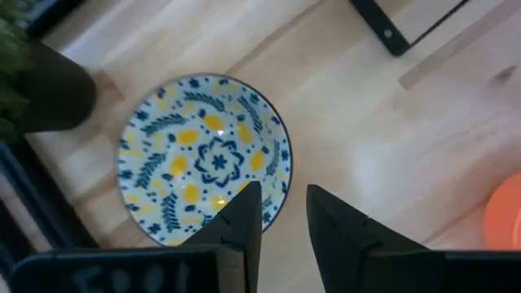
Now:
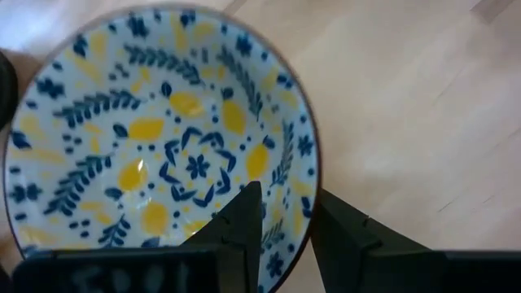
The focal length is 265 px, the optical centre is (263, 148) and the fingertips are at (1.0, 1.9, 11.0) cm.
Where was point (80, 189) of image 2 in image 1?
[150, 173]
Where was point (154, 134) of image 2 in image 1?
[192, 140]
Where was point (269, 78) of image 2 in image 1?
[267, 116]
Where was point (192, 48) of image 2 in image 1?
[223, 94]
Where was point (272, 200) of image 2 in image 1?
[266, 184]
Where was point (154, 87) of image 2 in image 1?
[195, 112]
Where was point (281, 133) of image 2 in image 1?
[272, 145]
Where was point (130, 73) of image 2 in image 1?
[183, 105]
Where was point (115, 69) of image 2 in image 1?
[175, 103]
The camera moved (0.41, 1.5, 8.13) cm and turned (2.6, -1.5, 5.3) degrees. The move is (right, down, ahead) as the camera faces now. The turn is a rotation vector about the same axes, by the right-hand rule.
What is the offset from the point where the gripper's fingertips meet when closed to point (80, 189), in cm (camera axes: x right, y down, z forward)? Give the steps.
Same point in image 1: (150, 173)
Lens distortion: small
With the camera's turn undone = (150, 173) rotated by (-2.6, 1.5, -5.3) degrees = (161, 195)
Parallax in x = 161 - 80 = 81 px
Pixels from centre = 161 - 263 = -102 px
Depth = (focal length · move right - pixels from centre · move ahead) / parallax = (265 · 0.41 - (-102) · 8.13) / 81 = (108.65 - (-829.26)) / 81 = 937.91 / 81 = 11.6 cm
Right of the camera = (x - centre x) · depth / focal length = (80 - 263) · 11.6 / 265 = -8.0 cm
Down from the camera = (y - centre y) · depth / focal length = (189 - 148) · 11.6 / 265 = 1.8 cm
From the fingertips = (right, down, depth) - fingertips = (-8.0, 1.8, 11.6) - (1.0, 1.9, 11.0) = (-9.0, -0.1, 0.6) cm
Between the fingers? no
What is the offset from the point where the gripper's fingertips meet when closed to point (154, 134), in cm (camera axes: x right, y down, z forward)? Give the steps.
Same point in image 1: (192, 140)
Lens distortion: small
With the camera's turn undone = (192, 140) rotated by (-2.6, 1.5, -5.3) degrees = (199, 158)
Parallax in x = 199 - 154 = 45 px
Pixels from centre = 199 - 263 = -64 px
Depth = (focal length · move right - pixels from centre · move ahead) / parallax = (265 · 0.41 - (-64) · 8.13) / 45 = (108.65 - (-520.32)) / 45 = 628.97 / 45 = 14.0 cm
Right of the camera = (x - centre x) · depth / focal length = (154 - 263) · 14.0 / 265 = -5.8 cm
Down from the camera = (y - centre y) · depth / focal length = (134 - 148) · 14.0 / 265 = -0.7 cm
From the fingertips = (right, down, depth) - fingertips = (-5.8, -0.7, 14.0) - (1.0, 1.9, 11.0) = (-6.8, -2.6, 3.0) cm
Between the fingers? no
